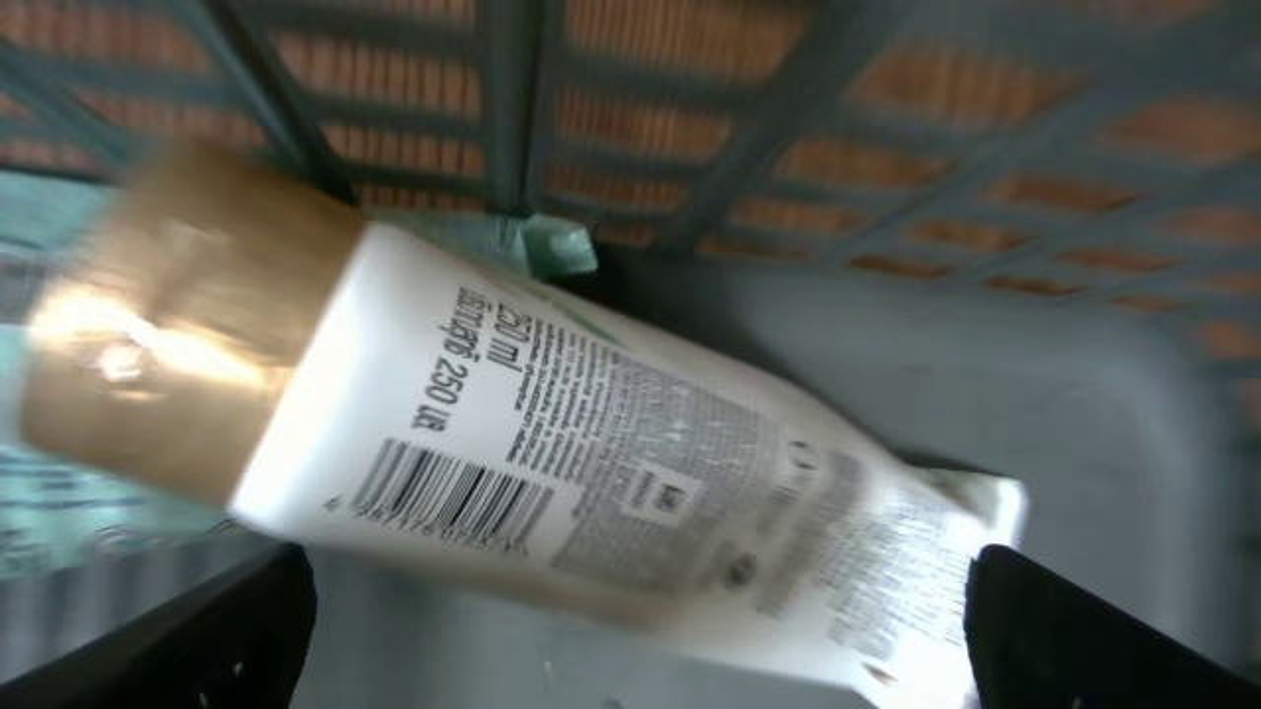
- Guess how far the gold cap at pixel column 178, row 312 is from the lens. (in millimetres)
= 74
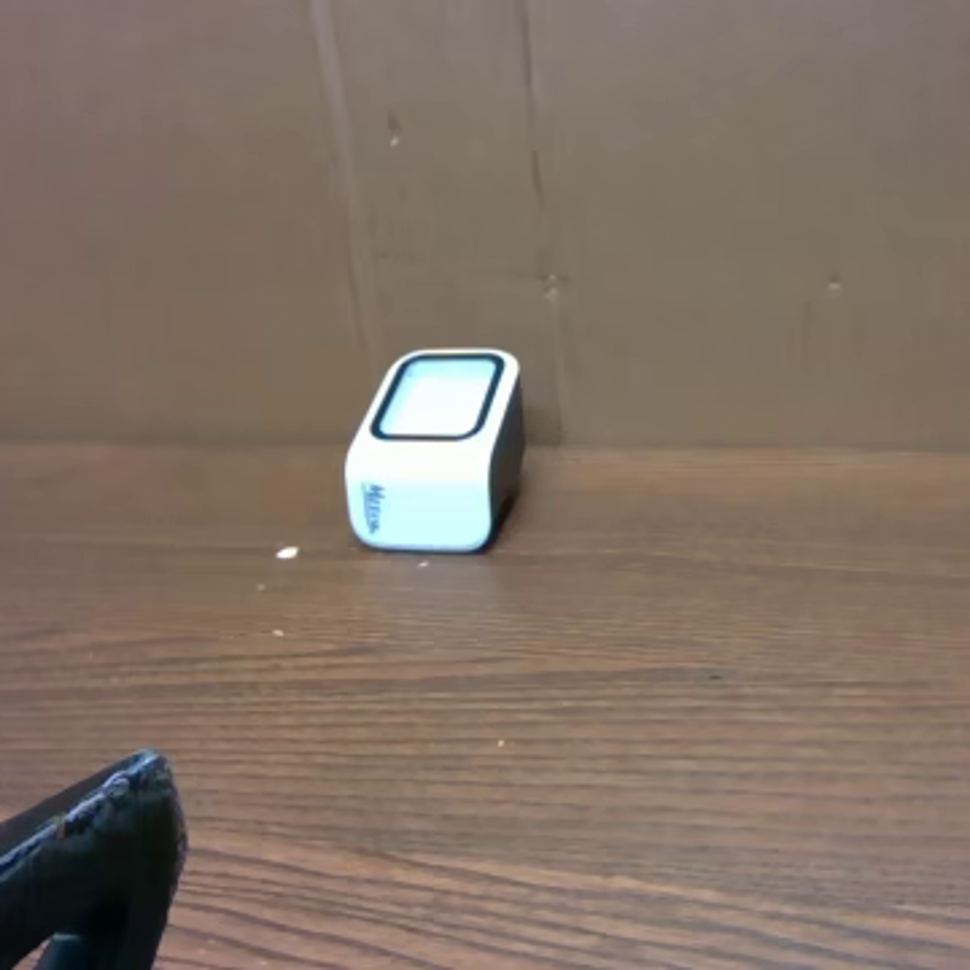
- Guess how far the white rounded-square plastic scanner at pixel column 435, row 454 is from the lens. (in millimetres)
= 514
